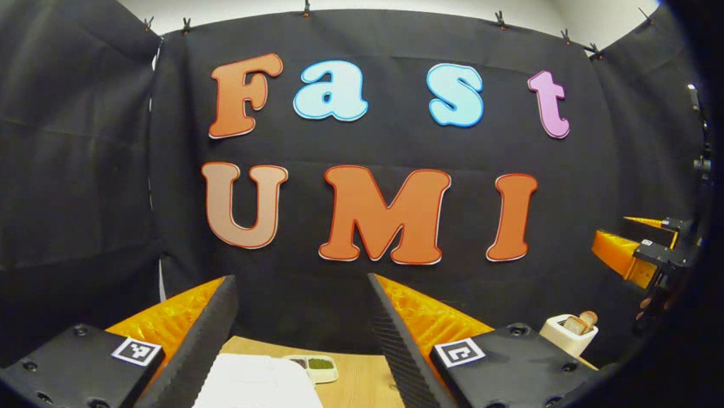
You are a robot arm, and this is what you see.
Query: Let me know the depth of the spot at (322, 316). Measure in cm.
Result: Depth: 82.7 centimetres.
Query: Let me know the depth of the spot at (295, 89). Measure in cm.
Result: Depth: 81.7 centimetres.
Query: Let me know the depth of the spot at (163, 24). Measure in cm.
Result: Depth: 80.6 centimetres.
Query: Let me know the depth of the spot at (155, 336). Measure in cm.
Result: Depth: 7.6 centimetres.
